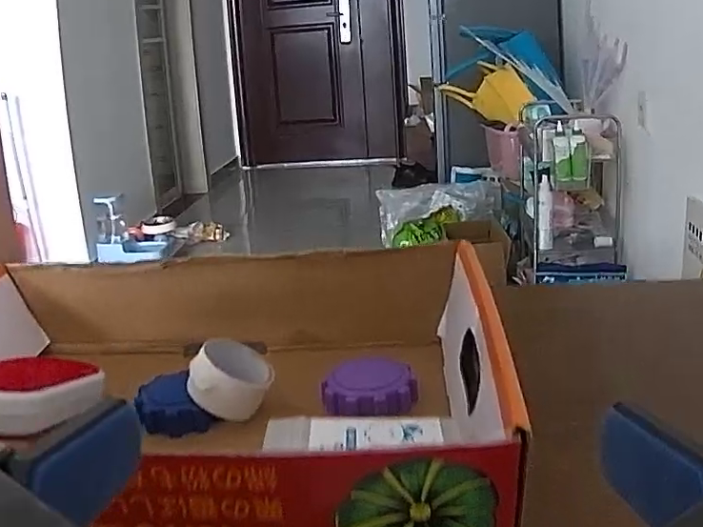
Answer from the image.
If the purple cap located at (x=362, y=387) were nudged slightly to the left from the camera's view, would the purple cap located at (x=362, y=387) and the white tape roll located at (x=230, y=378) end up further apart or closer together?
Closer together
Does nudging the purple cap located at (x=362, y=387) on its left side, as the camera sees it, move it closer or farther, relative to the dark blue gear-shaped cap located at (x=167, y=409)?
Farther
